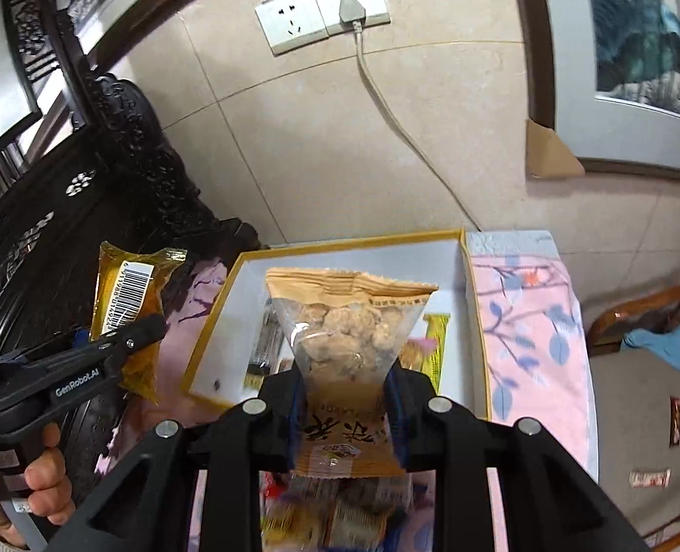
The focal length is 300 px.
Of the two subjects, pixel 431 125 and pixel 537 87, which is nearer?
pixel 537 87

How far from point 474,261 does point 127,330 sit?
470 mm

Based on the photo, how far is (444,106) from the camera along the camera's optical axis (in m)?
0.355

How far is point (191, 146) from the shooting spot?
0.486 metres

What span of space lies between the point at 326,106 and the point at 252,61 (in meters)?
0.138

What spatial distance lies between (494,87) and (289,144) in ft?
1.088

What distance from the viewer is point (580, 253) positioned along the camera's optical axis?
0.470 metres

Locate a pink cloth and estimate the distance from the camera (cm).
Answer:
[527,325], 34.8 cm

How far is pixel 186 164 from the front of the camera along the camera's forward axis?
52.3 centimetres

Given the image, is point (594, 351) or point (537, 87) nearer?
point (537, 87)

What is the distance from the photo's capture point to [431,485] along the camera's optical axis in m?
0.260

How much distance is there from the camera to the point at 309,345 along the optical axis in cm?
10.1

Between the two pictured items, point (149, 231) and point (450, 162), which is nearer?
point (450, 162)

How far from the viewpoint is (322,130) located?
428mm

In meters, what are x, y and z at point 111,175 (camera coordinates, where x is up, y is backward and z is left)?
(0.186, -0.417, 0.427)

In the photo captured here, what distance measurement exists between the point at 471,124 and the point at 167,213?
0.565m

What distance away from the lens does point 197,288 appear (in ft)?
1.964

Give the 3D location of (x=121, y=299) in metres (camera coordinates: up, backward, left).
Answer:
(-0.016, -0.159, 0.144)
